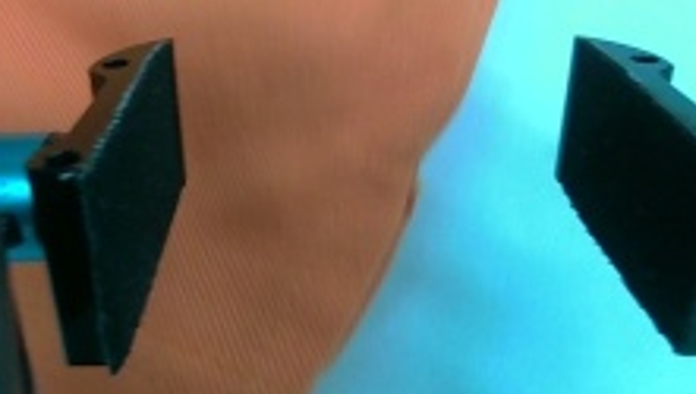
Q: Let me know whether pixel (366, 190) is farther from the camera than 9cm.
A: yes
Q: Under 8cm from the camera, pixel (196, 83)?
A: no
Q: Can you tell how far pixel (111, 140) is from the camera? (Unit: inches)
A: 3.2in
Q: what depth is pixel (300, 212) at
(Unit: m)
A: 0.157m
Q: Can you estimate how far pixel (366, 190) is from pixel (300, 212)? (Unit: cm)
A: 1.6cm
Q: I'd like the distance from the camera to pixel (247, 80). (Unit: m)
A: 0.160m
